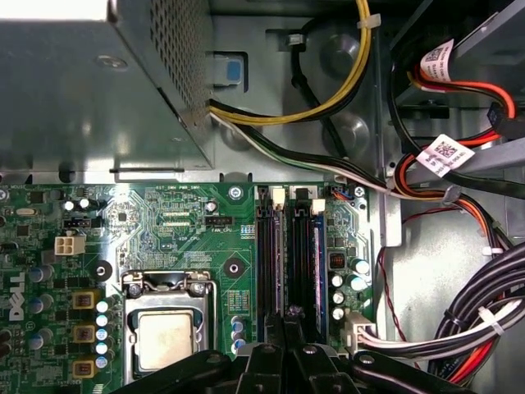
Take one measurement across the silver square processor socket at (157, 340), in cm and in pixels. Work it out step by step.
True size ≈ 3.1 cm
Edges: (137, 341), (193, 339)
Apparent size = √((193 − 137)² + (341 − 339)²) = 56 px
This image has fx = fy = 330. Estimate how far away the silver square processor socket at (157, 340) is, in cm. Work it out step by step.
Distance = focal length × true size / apparent size = 330 × 3.1 / 56 = 18.3 cm
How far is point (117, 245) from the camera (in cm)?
18.4
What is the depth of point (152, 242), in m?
0.185
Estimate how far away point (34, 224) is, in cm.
18.1
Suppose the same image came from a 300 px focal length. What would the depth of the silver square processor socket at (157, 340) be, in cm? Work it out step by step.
Distance = focal length × true size / apparent size = 300 × 3.1 / 56 = 16.6 cm
